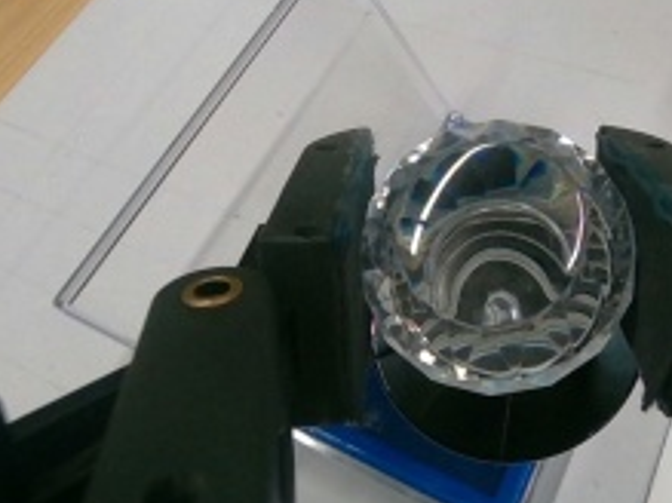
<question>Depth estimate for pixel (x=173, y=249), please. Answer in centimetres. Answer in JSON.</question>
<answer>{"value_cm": 28.3}</answer>
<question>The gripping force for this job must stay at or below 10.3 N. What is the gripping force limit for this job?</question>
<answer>The gripping force limit is 10.3 N.</answer>
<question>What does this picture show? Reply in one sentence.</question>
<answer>It shows a clear, cut-glass-looking object between the dark jaws of a gripper, above a pale surface with clear plastic pieces on it.</answer>
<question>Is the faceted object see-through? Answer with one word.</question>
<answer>Yes</answer>
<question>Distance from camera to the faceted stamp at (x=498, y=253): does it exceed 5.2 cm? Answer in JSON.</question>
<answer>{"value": true}</answer>
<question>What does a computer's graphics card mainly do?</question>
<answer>It renders images for the display.</answer>
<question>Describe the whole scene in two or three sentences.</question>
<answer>A dark gripper has its two jaws on either side of a clear, faceted object with a round black base. Below and behind it are clear plastic pieces and something blue, on a pale surface. A bit of wood-colored surface shows in the top left corner.</answer>
